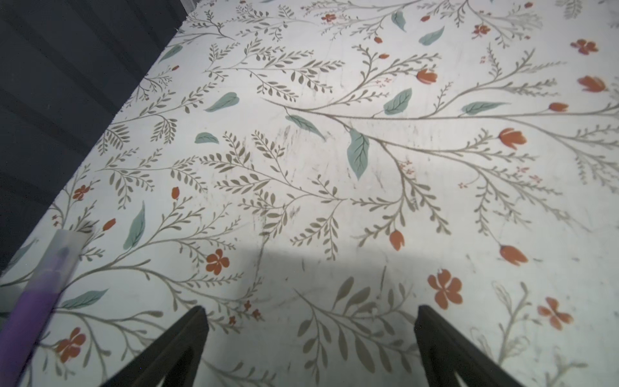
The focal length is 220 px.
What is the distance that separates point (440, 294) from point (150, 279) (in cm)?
17.4

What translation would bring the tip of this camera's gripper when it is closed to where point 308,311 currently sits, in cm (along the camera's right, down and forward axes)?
(0.0, 1.1, 2.4)

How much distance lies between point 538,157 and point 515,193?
0.104 ft

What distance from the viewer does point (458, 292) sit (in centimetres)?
11.2

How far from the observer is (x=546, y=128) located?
14.4 centimetres

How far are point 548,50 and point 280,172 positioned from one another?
0.234 meters

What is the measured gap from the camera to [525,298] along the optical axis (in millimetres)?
107

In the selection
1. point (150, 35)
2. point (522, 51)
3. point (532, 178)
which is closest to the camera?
point (532, 178)

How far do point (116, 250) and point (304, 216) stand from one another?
0.449 ft

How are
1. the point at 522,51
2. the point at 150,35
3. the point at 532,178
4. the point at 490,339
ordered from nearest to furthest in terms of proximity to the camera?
the point at 490,339 < the point at 532,178 < the point at 522,51 < the point at 150,35

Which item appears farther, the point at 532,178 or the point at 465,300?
the point at 532,178

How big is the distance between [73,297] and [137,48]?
0.972ft

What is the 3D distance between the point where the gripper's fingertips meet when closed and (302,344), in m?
0.030

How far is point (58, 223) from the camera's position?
0.566 ft

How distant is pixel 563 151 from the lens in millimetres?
136

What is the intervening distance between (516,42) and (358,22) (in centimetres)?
14.1

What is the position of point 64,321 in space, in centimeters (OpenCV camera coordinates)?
(-15.6, 7.7, 13.7)

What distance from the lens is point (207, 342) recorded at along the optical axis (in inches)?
4.72

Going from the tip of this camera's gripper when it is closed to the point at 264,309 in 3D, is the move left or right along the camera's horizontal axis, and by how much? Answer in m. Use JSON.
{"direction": "left", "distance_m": 0.025}

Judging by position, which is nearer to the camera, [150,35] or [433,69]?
[433,69]

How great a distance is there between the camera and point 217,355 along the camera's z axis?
117 mm

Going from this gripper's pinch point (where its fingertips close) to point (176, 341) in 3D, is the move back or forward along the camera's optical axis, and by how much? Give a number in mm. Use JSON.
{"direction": "back", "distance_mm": 21}

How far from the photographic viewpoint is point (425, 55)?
192mm

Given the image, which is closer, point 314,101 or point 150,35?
point 314,101

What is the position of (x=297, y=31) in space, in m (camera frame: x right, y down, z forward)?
(-0.012, -0.166, 0.240)

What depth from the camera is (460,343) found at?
0.233ft

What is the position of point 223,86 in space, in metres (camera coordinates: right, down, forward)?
(-0.085, -0.099, 0.217)
